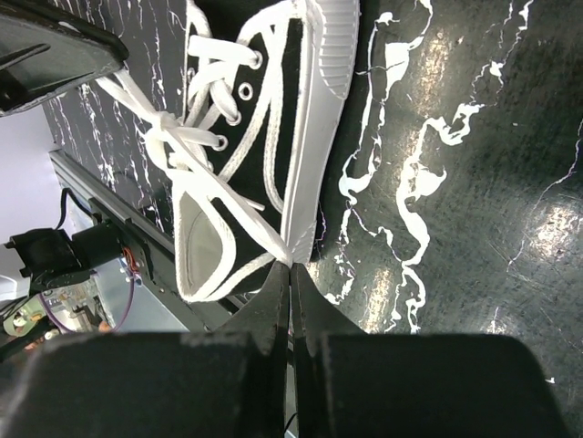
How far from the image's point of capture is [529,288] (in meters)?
0.171

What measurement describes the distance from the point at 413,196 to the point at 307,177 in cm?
6.0

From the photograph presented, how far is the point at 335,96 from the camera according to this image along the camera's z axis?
18.6cm

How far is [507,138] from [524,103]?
0.049ft

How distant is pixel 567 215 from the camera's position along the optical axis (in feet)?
0.485

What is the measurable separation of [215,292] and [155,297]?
1.353 ft

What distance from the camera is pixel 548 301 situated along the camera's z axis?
0.167m

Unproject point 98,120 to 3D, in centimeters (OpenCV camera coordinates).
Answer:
(-26.3, -13.7, 47.5)

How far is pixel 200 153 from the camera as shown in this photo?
183 mm

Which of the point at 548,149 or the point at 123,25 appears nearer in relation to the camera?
the point at 548,149

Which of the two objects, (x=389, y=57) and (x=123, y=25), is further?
(x=123, y=25)

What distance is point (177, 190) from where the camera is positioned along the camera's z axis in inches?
8.16

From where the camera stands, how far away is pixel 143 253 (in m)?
0.533

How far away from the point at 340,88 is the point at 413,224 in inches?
3.31

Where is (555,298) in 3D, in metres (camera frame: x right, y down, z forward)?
(0.121, 0.035, 0.164)

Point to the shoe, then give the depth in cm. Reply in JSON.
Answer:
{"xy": [273, 128], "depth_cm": 18.1}

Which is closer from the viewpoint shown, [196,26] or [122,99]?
[196,26]

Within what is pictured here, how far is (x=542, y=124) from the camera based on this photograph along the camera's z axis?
0.142 m
